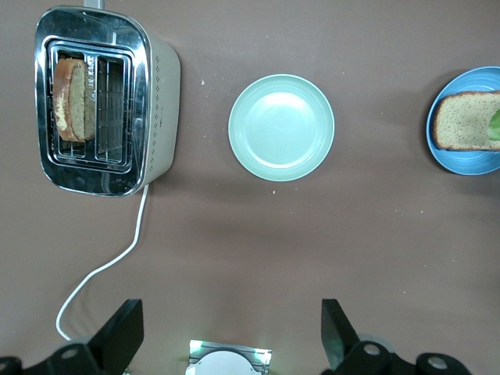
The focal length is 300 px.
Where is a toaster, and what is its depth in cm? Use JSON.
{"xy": [133, 76], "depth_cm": 39.8}
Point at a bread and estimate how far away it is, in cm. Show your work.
Position in the image: (464, 113)
Endpoints: (466, 91), (466, 150)
Size in pixels = 150 - 91 = 59 px
Real size ≈ 10.8 cm
Depth = focal length · real size / size in pixels = 300 · 10.8 / 59 = 54.9 cm
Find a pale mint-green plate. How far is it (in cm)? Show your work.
Position in the image: (282, 121)
Endpoints: (281, 74), (281, 180)
Size in pixels = 180 - 74 = 106 px
Real size ≈ 19.8 cm
Depth = focal length · real size / size in pixels = 300 · 19.8 / 106 = 56.0 cm
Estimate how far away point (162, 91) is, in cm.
45.7
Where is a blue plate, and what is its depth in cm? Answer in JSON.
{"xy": [471, 163], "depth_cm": 59.3}
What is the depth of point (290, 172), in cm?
59.9
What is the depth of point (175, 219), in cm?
64.4
